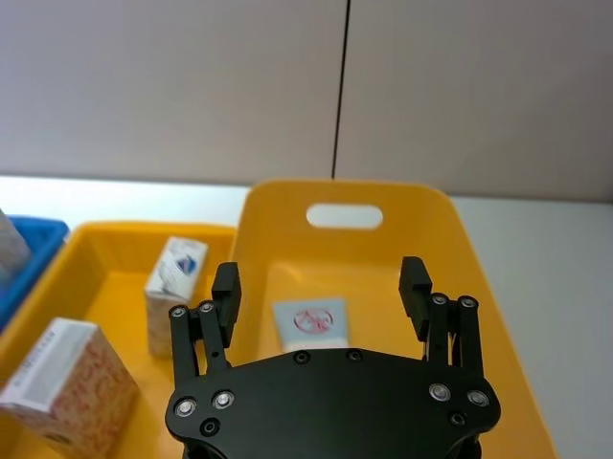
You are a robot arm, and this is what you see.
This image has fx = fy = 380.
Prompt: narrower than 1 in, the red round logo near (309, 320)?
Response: No.

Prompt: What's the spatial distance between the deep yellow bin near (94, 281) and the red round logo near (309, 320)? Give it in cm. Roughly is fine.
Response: 24 cm

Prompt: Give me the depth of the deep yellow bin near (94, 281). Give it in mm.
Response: The camera is 410 mm from the deep yellow bin near (94, 281).

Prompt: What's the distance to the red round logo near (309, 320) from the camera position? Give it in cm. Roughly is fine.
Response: 38 cm, roughly.

